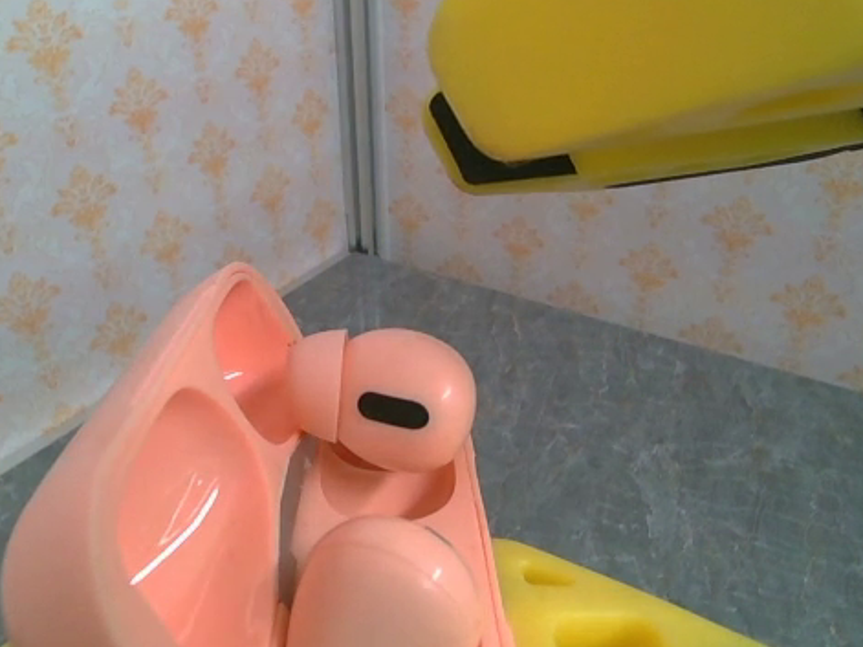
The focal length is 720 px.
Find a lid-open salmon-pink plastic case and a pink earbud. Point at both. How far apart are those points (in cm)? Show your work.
Lid-open salmon-pink plastic case: pixel (147, 611), depth ≈ 5.2 cm
Pink earbud: pixel (387, 613), depth ≈ 5.7 cm
Difference across the image ≈ 1.8 cm
Depth difference = 5.7 − 5.2 = 0.5 cm
Total distance = √(difference across the image² + depth difference²) = √(1.8² + 0.5²) = 1.9 cm
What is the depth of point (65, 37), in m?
0.53
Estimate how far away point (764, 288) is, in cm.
65.7
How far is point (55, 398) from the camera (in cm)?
60.7
